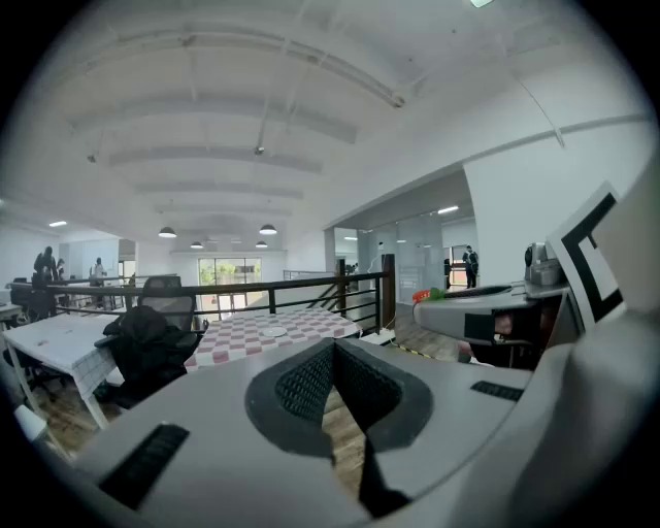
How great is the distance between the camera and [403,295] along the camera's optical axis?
13.061ft

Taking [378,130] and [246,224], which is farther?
[246,224]

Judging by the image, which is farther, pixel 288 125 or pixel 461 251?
pixel 461 251

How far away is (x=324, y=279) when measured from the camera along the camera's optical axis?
165.1 cm

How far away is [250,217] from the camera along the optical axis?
5.68 meters

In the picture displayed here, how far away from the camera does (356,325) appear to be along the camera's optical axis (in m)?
1.02

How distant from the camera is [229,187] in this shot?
12.373ft

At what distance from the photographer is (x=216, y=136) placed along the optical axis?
2.09 m

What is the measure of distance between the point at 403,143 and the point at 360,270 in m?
3.71

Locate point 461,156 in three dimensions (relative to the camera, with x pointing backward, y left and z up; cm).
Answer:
(-122.3, -144.2, 118.4)

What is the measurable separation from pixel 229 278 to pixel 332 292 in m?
5.04

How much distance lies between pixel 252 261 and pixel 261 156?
177.17 inches

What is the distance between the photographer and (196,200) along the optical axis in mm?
3918

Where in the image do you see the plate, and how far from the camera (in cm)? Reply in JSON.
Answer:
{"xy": [273, 332], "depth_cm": 90.3}

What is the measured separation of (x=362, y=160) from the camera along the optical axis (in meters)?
2.58

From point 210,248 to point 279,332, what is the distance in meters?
6.59

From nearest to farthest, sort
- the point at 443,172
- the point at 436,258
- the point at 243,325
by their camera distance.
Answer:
the point at 243,325, the point at 443,172, the point at 436,258

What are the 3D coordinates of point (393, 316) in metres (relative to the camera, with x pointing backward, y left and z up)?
(-2.151, -0.915, -0.797)
